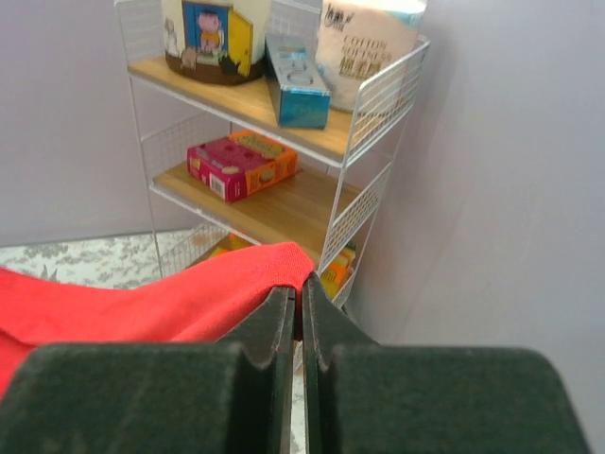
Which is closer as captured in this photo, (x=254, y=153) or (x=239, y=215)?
(x=239, y=215)

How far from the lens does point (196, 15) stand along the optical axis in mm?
375

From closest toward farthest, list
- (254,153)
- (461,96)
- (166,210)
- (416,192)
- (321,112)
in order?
(321,112) → (461,96) → (416,192) → (254,153) → (166,210)

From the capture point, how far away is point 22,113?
0.613 metres

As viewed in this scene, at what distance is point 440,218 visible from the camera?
45.7 centimetres

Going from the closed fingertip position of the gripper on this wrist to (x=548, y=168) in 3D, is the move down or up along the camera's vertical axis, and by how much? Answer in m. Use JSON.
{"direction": "up", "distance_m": 0.072}

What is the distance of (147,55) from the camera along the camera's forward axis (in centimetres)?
60.3

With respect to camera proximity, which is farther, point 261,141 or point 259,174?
point 261,141

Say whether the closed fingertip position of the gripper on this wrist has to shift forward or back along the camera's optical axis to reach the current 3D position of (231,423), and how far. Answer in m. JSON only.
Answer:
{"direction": "back", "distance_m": 0.114}

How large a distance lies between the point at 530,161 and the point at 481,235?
9.6 cm

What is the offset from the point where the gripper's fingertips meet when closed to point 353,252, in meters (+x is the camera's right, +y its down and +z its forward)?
(0.090, 0.017, 0.506)

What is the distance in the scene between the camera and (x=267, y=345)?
7.7 cm

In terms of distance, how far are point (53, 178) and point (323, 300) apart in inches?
30.23

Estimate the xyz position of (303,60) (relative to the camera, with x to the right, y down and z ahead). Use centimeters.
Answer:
(0.1, -18.9, 40.8)

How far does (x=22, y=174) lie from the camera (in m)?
0.678

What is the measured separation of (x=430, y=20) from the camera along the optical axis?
431mm

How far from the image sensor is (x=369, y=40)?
0.360 metres

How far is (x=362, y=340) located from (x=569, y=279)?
30.7 centimetres

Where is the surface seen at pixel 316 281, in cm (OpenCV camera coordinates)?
(0.5, 1.7, 13.0)

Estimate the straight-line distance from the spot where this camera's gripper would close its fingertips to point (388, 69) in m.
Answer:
0.259

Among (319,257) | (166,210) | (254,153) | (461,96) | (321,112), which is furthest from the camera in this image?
(166,210)

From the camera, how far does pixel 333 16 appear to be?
14.36 inches

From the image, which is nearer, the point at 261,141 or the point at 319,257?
the point at 319,257

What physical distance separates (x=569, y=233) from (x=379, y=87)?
0.203 m

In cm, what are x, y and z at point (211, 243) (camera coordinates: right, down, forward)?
(-20.0, 2.7, 81.2)

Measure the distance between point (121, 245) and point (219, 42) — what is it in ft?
1.768

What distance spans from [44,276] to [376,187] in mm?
637
